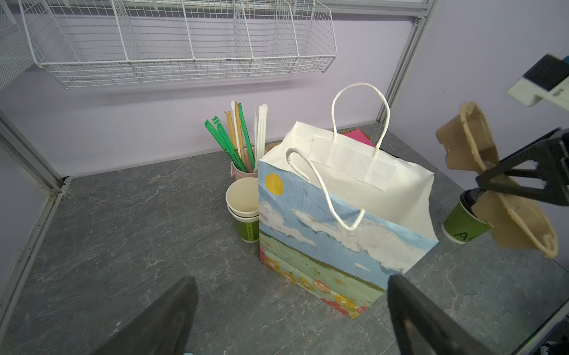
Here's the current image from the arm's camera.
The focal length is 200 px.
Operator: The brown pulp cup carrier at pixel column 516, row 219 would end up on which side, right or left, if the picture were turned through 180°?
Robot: left
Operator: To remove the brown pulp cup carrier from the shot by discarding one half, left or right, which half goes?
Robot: right
